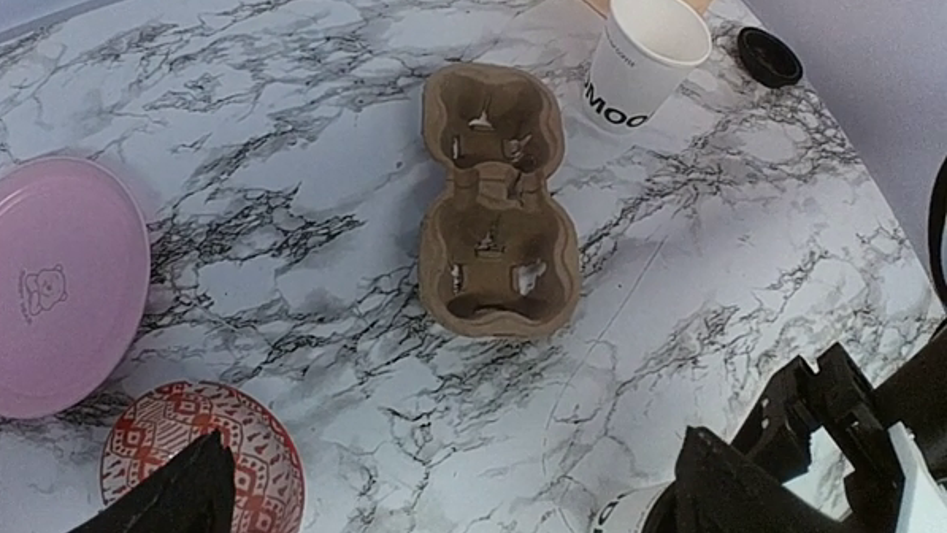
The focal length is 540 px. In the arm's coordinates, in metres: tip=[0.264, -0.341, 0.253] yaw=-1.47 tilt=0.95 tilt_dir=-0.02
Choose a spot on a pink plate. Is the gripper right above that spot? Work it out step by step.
Pink plate: at (43, 283)
Spot straight below the gripper: (392, 468)
Offset right in the image ≈ -0.266 m
Offset up in the image ≈ 0.100 m
Image right, in the arm's axes = (cos(yaw), sin(yaw)) = (cos(-1.47), sin(-1.47)) = (0.101, -0.995)
Image up, in the arm's axes = (-sin(yaw), cos(yaw)) = (0.995, 0.101)
Move = offset right * image right + offset up * image up = -0.266 * (0.101, -0.995) + 0.100 * (0.995, 0.101) = (0.073, 0.275) m
Target = tip + move = (0.264, -0.341) + (0.073, 0.275) = (0.337, -0.066) m
Length of the move = sqrt(0.073^2 + 0.275^2) = 0.285 m
Lined up (within 0.02 m)? 0.285 >= 0.02, so no
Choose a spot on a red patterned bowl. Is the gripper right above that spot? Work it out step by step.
Red patterned bowl: at (176, 411)
Spot straight below the gripper: (392, 468)
Offset right in the image ≈ -0.130 m
Offset up in the image ≈ 0.023 m
Image right, in the arm's axes = (cos(yaw), sin(yaw)) = (cos(-1.47), sin(-1.47)) = (0.101, -0.995)
Image up, in the arm's axes = (-sin(yaw), cos(yaw)) = (0.995, 0.101)
Move = offset right * image right + offset up * image up = -0.130 * (0.101, -0.995) + 0.023 * (0.995, 0.101) = (0.010, 0.132) m
Target = tip + move = (0.264, -0.341) + (0.010, 0.132) = (0.274, -0.209) m
Length of the move = sqrt(0.010^2 + 0.132^2) = 0.132 m
Lined up (within 0.02 m)? 0.132 >= 0.02, so no
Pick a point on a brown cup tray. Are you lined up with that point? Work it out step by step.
Brown cup tray: at (497, 259)
Spot straight below the gripper: (392, 468)
Offset right in the image ≈ 0.072 m
Offset up in the image ≈ 0.145 m
Image right, in the arm's axes = (cos(yaw), sin(yaw)) = (cos(-1.47), sin(-1.47)) = (0.101, -0.995)
Image up, in the arm's axes = (-sin(yaw), cos(yaw)) = (0.995, 0.101)
Move = offset right * image right + offset up * image up = 0.072 * (0.101, -0.995) + 0.145 * (0.995, 0.101) = (0.152, -0.057) m
Target = tip + move = (0.264, -0.341) + (0.152, -0.057) = (0.416, -0.398) m
Length of the move = sqrt(0.152^2 + (-0.057)^2) = 0.162 m
Lined up (within 0.02 m)? 0.162 >= 0.02, so no
